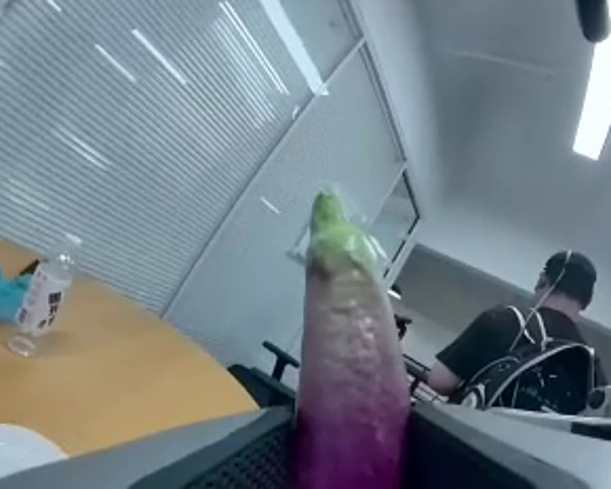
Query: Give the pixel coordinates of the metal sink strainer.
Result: I don't see the metal sink strainer anywhere in the frame.
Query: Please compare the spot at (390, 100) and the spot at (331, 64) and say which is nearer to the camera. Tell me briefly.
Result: The closer one is the spot at (331, 64).
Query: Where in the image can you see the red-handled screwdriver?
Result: I can't answer that: there isn't a red-handled screwdriver in the photo.
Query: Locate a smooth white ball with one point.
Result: I'd need a view that shows the smooth white ball, and this one doesn't.
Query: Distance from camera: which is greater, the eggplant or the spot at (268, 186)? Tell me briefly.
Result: I'd go with the spot at (268, 186).
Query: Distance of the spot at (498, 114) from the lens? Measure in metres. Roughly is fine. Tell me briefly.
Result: I'd say 2.3 m.
